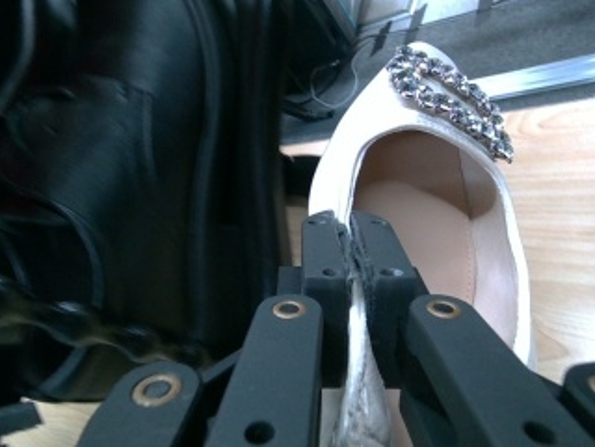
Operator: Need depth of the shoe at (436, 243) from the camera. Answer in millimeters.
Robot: about 162 mm
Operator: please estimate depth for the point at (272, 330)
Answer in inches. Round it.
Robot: about 3 in
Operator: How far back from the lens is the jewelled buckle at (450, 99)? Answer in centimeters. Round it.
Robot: about 14 cm
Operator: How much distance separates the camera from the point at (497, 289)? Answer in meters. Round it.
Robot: about 0.14 m
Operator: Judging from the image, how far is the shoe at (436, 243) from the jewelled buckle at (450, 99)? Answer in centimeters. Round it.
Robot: about 6 cm
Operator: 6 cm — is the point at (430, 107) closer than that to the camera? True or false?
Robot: false
